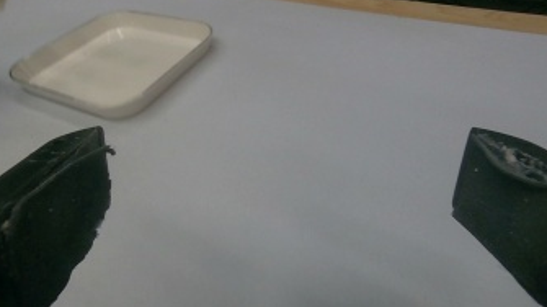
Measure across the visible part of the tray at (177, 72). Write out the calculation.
Actual span ≈ 15.6 cm
Edge pixels: (52, 101), (193, 20)
Apparent span = √((193 − 52)² + (101 − 20)²) = 163 px
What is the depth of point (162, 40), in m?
0.378
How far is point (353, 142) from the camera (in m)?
0.241
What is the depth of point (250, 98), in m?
0.289
